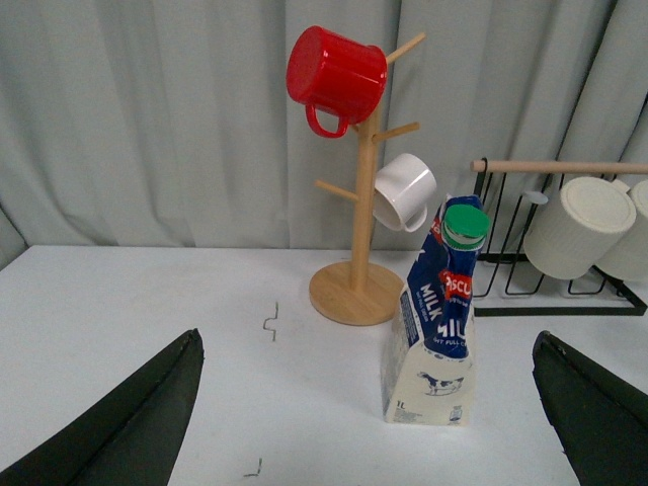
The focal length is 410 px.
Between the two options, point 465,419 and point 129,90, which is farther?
point 129,90

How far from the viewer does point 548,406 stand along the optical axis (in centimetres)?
9.4

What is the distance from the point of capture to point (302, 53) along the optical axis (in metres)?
0.356

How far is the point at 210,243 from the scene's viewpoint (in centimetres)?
61.4

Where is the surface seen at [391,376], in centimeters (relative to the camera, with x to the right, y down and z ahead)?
(6.3, 11.8, 37.5)

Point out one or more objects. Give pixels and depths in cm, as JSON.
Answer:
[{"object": "milk", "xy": [434, 333], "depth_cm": 29.3}]

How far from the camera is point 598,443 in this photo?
0.079 metres

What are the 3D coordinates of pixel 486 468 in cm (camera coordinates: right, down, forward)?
(13.6, 18.4, 33.6)

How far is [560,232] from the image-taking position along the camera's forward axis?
16.76 inches

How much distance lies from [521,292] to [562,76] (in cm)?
26.5

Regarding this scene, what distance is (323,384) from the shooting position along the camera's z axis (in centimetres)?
40.7

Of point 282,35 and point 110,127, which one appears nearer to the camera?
point 282,35

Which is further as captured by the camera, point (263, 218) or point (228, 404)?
point (263, 218)

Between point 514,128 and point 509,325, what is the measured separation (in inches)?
9.74

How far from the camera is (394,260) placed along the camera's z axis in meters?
0.603

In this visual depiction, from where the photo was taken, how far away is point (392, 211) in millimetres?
471

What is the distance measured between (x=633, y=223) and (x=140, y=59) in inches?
21.61

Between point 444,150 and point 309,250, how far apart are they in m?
0.243
